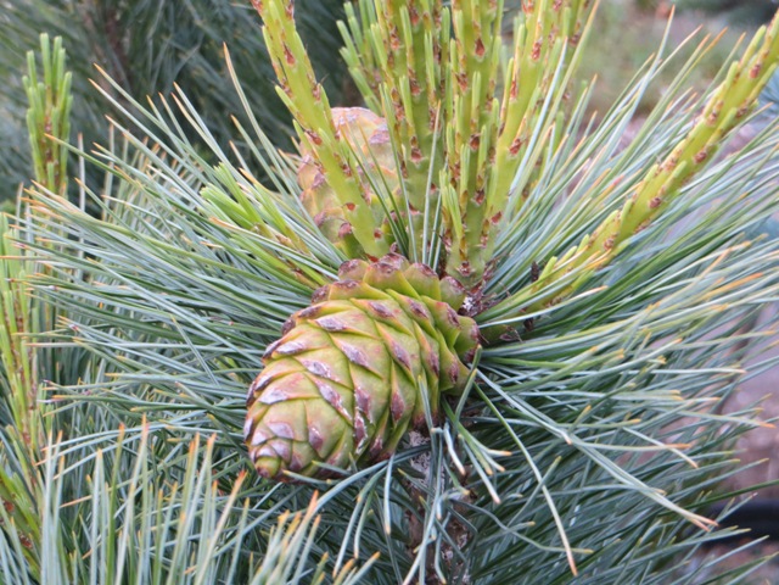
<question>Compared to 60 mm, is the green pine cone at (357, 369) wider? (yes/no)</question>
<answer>No.</answer>
